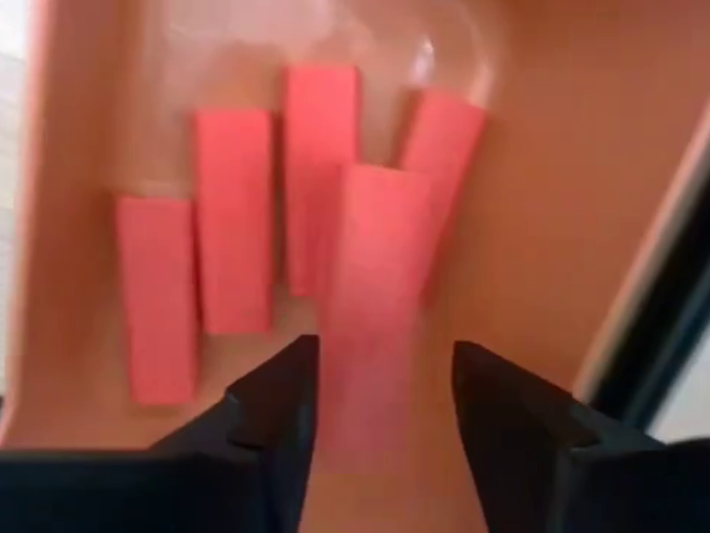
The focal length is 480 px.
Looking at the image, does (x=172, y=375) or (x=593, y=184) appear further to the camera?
(x=172, y=375)

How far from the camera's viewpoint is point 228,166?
0.453 feet

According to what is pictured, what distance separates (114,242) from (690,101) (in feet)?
0.52

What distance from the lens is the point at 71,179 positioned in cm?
12.3

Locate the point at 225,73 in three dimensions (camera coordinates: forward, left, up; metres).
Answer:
(0.148, 0.041, 0.060)

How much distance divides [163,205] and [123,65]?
42 mm

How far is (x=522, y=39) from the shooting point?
6.08 inches

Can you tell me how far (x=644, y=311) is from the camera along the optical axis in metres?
0.21

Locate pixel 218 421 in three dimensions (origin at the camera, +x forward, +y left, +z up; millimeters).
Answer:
(64, 19, -21)

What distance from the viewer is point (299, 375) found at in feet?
0.27

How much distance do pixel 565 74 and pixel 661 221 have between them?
0.05 meters

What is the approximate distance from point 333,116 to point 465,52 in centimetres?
5.3

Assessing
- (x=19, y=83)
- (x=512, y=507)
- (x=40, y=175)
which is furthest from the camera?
(x=19, y=83)

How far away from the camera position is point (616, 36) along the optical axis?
11.9 cm

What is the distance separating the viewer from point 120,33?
0.13 metres

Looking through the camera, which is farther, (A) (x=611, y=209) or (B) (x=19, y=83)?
(B) (x=19, y=83)

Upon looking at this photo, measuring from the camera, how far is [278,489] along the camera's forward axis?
0.205ft
